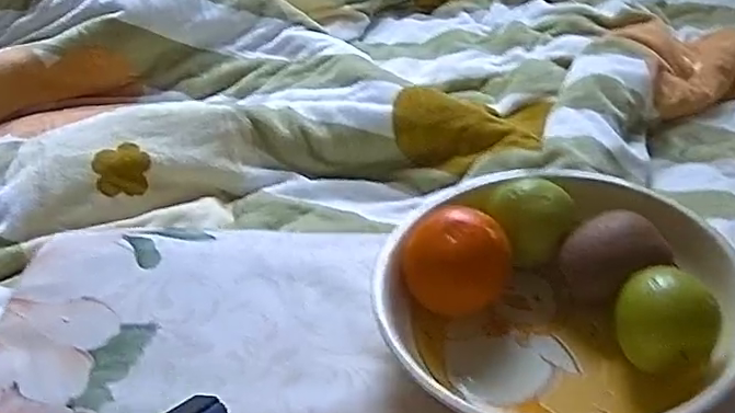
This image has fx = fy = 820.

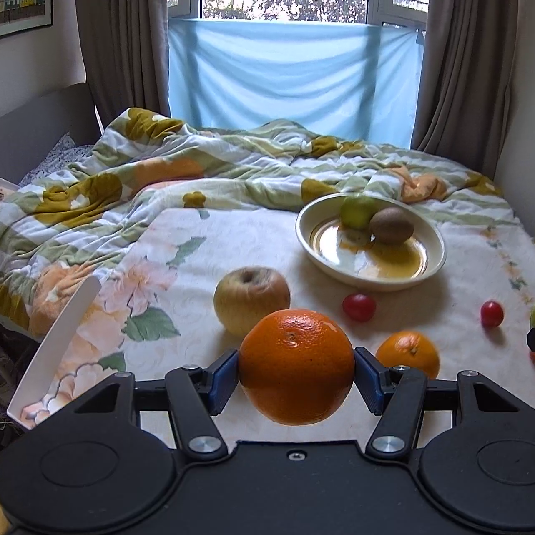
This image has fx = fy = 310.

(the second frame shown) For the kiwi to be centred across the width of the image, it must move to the left.
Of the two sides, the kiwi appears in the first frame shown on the right.
